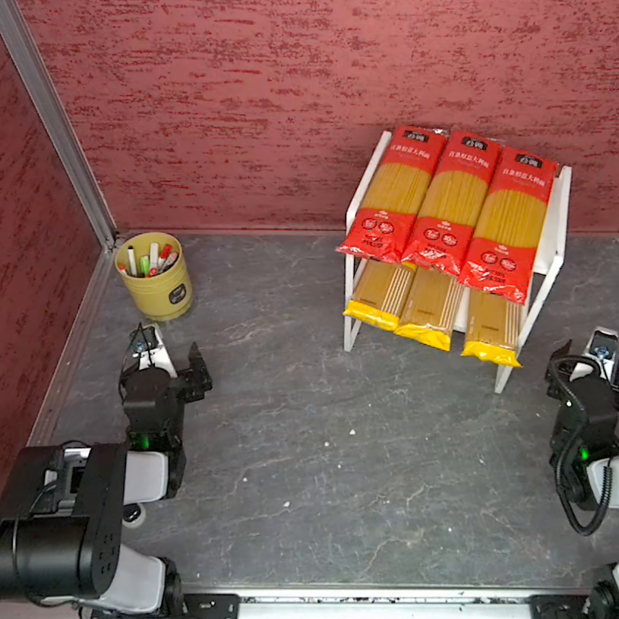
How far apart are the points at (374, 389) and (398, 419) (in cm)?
7.1
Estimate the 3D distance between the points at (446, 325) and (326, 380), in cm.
26.9
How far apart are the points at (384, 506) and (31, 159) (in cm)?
84.9
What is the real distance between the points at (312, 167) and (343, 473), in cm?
59.5
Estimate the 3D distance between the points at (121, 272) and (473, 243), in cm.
61.1
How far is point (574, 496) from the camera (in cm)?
71.0
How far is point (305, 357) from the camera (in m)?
1.039
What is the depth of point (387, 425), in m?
0.948
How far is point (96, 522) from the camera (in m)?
0.454
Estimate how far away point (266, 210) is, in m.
1.223
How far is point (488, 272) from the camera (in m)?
0.696
